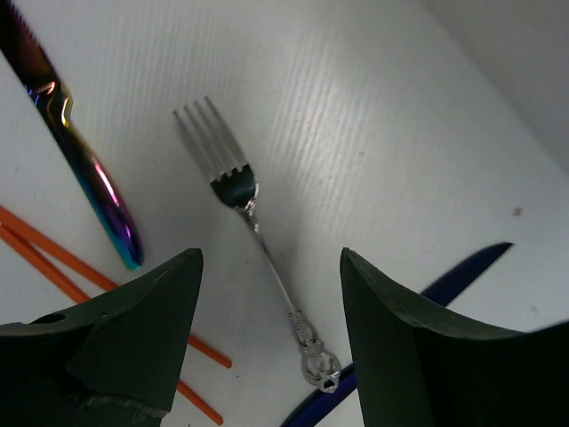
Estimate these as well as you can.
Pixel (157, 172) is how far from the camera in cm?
about 20.4 centimeters
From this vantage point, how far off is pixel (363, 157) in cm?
about 21.1 centimeters
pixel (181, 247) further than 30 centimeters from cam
nope
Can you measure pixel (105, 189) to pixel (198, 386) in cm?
about 14.3 centimeters
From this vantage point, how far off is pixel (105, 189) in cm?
about 20.2 centimeters
